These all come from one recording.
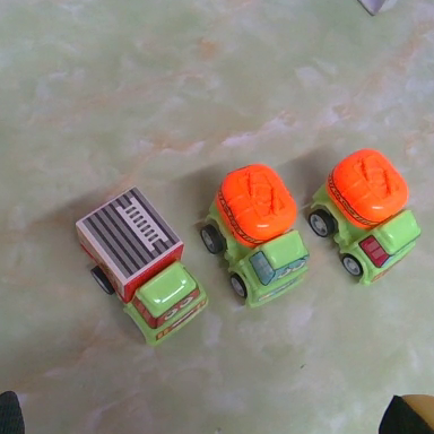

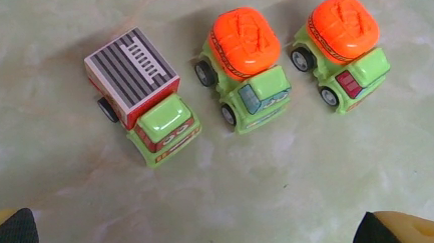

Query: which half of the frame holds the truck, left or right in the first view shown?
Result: left
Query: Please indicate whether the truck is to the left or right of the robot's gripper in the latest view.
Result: left
